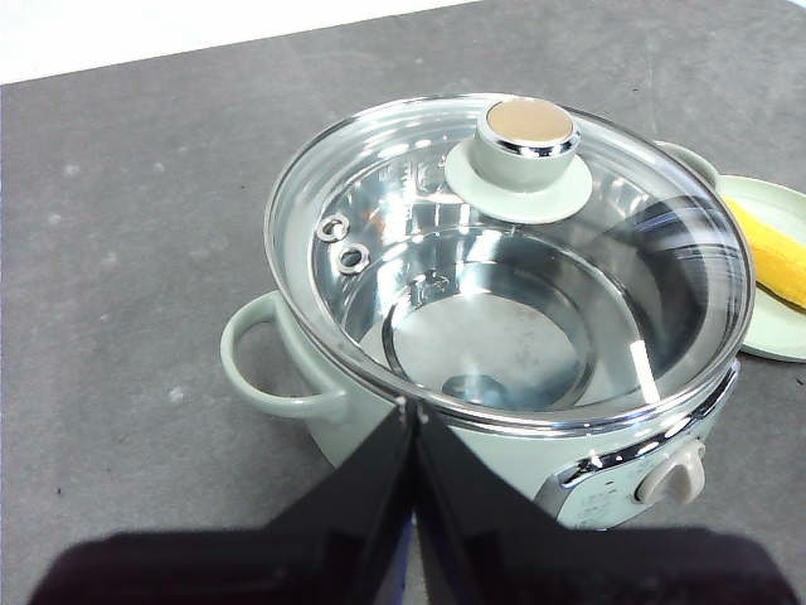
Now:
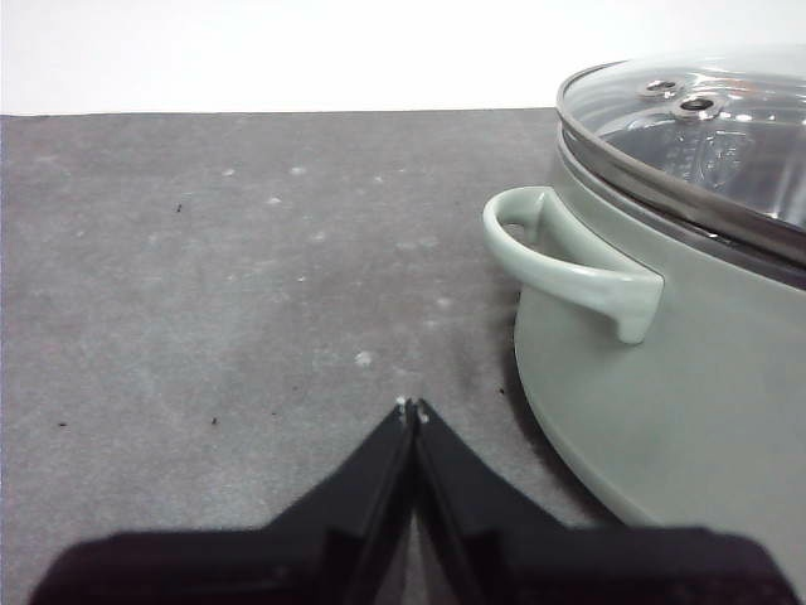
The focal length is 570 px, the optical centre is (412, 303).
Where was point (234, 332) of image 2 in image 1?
[53, 394]
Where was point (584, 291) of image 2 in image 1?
[294, 411]
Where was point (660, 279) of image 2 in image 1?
[342, 392]
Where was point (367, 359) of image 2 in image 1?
[180, 395]
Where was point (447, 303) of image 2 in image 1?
hidden
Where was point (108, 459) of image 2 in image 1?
out of view
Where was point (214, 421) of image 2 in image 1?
[59, 491]
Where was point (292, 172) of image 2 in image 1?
[66, 172]
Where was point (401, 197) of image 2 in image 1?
[186, 188]
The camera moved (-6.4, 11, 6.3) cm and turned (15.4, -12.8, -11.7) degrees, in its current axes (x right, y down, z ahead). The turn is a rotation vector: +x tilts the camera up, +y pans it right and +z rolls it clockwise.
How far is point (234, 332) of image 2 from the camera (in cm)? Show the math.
Match in image 1: (53, 394)
Lens distortion: small
Corrected for the turn = (53, 394) rotated by (-15.4, 12.8, 11.7) degrees = (170, 480)
Parallax in y = 480 - 332 = 148 px
Pixels from centre = 480 - 303 = 177 px
Depth = (focal length * move down - pixels from centre * move ahead) / parallax = (570 * 11 - 177 * 6.3) / 148 = (6270 - 1115.1) / 148 = 5154.9 / 148 = 34.8 cm
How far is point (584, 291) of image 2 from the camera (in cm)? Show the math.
Match in image 1: (294, 411)
Lens distortion: small
Corrected for the turn = (294, 411) rotated by (-15.4, 12.8, 11.7) degrees = (381, 561)
Parallax in y = 561 - 291 = 270 px
Pixels from centre = 561 - 303 = 258 px
Depth = (focal length * move down - pixels from centre * move ahead) / parallax = (570 * 11 - 258 * 6.3) / 270 = (6270 - 1625.4) / 270 = 4644.6 / 270 = 17.2 cm
